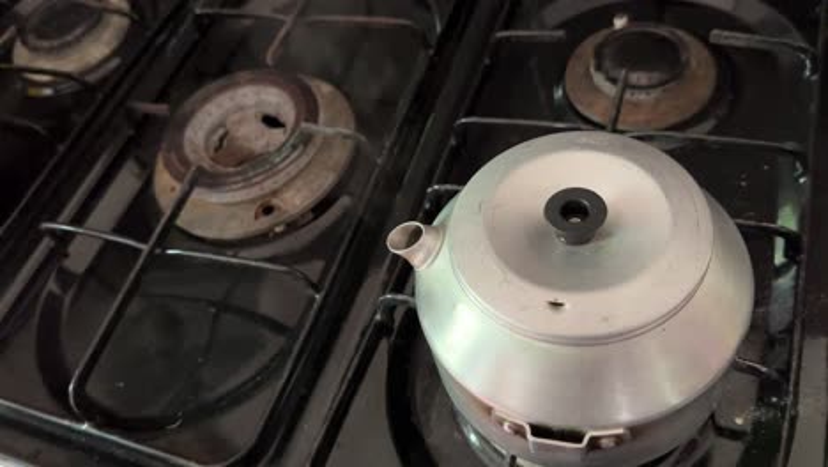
how far away is the stove grate bar at pixel (682, 137) from the rusty burner ring at pixel (253, 153)
Roughly is fine.
Close to 28 centimetres.
Is the breadth of the kettle lid smaller than 6 centimetres?
No.
The kettle spout: how wide? Roughly is fine.
I'd put it at 3 centimetres.
How far from the camera would you say the kettle lid is? Roughly is fine.
Roughly 67 centimetres.
